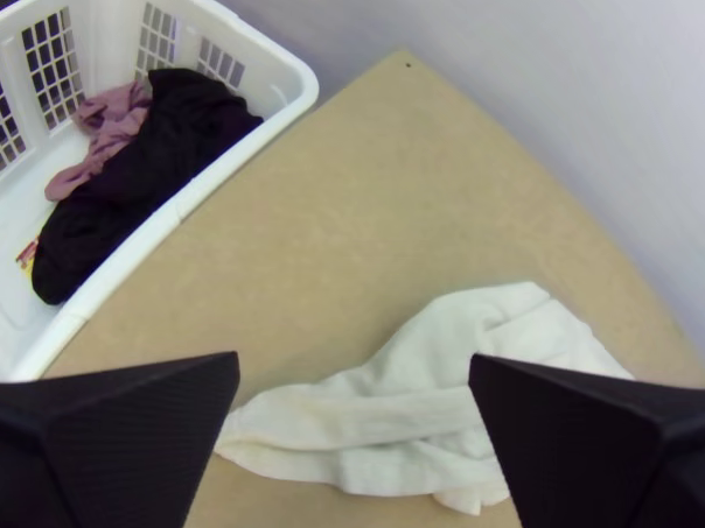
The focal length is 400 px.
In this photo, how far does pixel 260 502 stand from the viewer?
224mm

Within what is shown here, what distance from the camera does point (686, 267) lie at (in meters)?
0.475

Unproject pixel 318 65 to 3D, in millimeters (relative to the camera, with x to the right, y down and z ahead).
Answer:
(-56, -321, 595)

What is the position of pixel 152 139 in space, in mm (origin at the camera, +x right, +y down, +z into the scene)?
(-237, -148, 419)

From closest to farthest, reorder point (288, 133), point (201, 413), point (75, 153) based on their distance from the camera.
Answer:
point (201, 413), point (288, 133), point (75, 153)

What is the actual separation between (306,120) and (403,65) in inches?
6.82

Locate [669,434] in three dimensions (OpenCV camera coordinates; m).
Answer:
(0.045, 0.024, 0.040)

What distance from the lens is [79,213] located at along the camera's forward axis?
35.3 centimetres

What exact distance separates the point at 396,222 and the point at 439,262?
5.2 cm

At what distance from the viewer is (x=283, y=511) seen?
8.93 inches

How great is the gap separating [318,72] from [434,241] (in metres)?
0.408

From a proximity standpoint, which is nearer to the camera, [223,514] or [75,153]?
[223,514]

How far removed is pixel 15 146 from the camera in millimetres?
427

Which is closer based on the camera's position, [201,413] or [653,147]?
[201,413]

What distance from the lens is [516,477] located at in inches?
3.12

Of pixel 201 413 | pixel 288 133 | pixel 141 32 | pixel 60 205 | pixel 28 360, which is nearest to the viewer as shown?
pixel 201 413

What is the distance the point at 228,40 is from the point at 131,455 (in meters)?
0.467

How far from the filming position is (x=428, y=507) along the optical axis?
26.0 cm

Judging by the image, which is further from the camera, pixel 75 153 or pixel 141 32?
pixel 75 153

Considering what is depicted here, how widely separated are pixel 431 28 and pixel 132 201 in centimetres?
42.4

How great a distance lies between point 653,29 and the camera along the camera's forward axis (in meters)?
0.300

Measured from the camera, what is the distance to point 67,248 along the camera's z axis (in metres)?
0.351

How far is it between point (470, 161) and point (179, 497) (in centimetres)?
41.6
